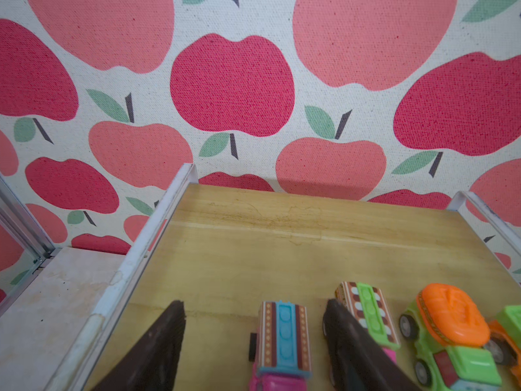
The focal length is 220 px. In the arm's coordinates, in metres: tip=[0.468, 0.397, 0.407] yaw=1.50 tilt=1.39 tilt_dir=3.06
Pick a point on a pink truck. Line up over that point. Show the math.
Pink truck: at (282, 338)
Where the gripper would land: (250, 357)
Gap right in the image ≈ 0.015 m
Gap up in the image ≈ -0.002 m
Image right, in the arm's axes = (cos(yaw), sin(yaw)) = (cos(1.50), sin(1.50)) = (0.071, 0.997)
Image up, in the arm's axes = (-sin(yaw), cos(yaw)) = (-0.997, 0.071)
Move = gap right × image right + gap up × image up = 0.015 × (0.071, 0.997) + (-0.002) × (-0.997, 0.071) = (0.003, 0.015) m
New position = tip + move = (0.468, 0.397) + (0.003, 0.015) = (0.471, 0.412) m
Distance to move = √(0.003² + 0.015²) = 0.015 m
Lined up to begin with (within 0.02 m)? 0.015 < 0.02, so yes
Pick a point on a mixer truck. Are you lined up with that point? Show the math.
Mixer truck: at (452, 325)
Where the gripper would land: (250, 357)
Gap right in the image ≈ 0.105 m
Gap up in the image ≈ 0.003 m
Image right, in the arm's axes = (cos(yaw), sin(yaw)) = (cos(1.50), sin(1.50)) = (0.071, 0.997)
Image up, in the arm's axes = (-sin(yaw), cos(yaw)) = (-0.997, 0.071)
Move = gap right × image right + gap up × image up = 0.105 × (0.071, 0.997) + 0.003 × (-0.997, 0.071) = (0.004, 0.105) m
New position = tip + move = (0.468, 0.397) + (0.004, 0.105) = (0.472, 0.502) m
Distance to move = √(0.004² + 0.105²) = 0.105 m
Lined up (within 0.02 m)? 0.105 ≥ 0.02, so no
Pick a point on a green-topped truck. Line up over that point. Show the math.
Green-topped truck: at (372, 314)
Where the gripper would land: (250, 357)
Gap right in the image ≈ 0.065 m
Gap up in the image ≈ 0.009 m
Image right, in the arm's axes = (cos(yaw), sin(yaw)) = (cos(1.50), sin(1.50)) = (0.071, 0.997)
Image up, in the arm's axes = (-sin(yaw), cos(yaw)) = (-0.997, 0.071)
Move = gap right × image right + gap up × image up = 0.065 × (0.071, 0.997) + 0.009 × (-0.997, 0.071) = (-0.004, 0.065) m
New position = tip + move = (0.468, 0.397) + (-0.004, 0.065) = (0.464, 0.462) m
Distance to move = √((-0.004)² + 0.065²) = 0.065 m
Lined up to begin with (within 0.02 m)? 0.065 ≥ 0.02, so no
